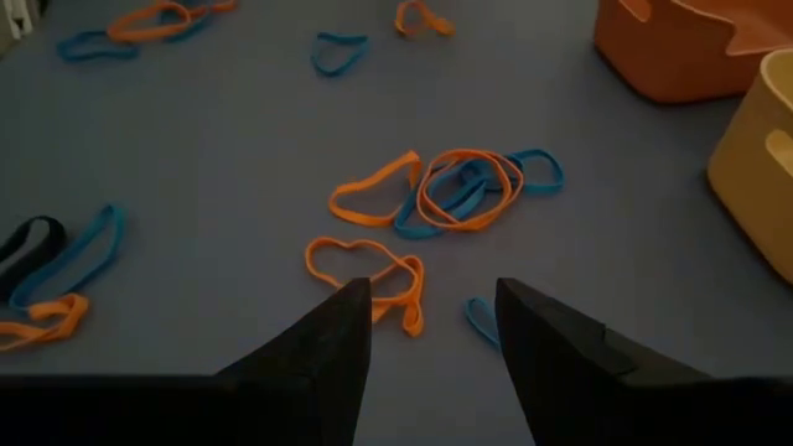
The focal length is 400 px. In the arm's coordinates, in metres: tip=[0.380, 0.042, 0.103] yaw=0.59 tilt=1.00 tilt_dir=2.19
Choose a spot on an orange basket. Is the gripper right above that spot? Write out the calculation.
Orange basket: at (684, 47)
Where the gripper would land: (431, 396)
Error right in the picture ~ 0.189 m
Error up in the picture ~ 0.220 m
Picture right, in the arm's axes = (cos(yaw), sin(yaw)) = (cos(0.59), sin(0.59)) = (0.831, 0.556)
Picture up, in the arm's axes = (-sin(yaw), cos(yaw)) = (-0.556, 0.831)
Move = error right * picture right + error up * picture up = 0.189 * (0.831, 0.556) + 0.220 * (-0.556, 0.831) = (0.035, 0.288) m
Goal = tip + move = (0.380, 0.042) + (0.035, 0.288) = (0.415, 0.330) m
Distance to move = sqrt(0.035**2 + 0.288**2) = 0.290 m
Lined up (within 0.02 m)? 0.290 >= 0.02, so no
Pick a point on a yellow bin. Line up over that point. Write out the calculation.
Yellow bin: at (750, 167)
Where the gripper would land: (431, 396)
Error right in the picture ~ 0.192 m
Error up in the picture ~ 0.117 m
Picture right, in the arm's axes = (cos(yaw), sin(yaw)) = (cos(0.59), sin(0.59)) = (0.831, 0.556)
Picture up, in the arm's axes = (-sin(yaw), cos(yaw)) = (-0.556, 0.831)
Move = error right * picture right + error up * picture up = 0.192 * (0.831, 0.556) + 0.117 * (-0.556, 0.831) = (0.094, 0.204) m
Goal = tip + move = (0.380, 0.042) + (0.094, 0.204) = (0.474, 0.246) m
Distance to move = sqrt(0.094**2 + 0.204**2) = 0.225 m
Lined up to begin with (within 0.02 m)? 0.225 >= 0.02, so no
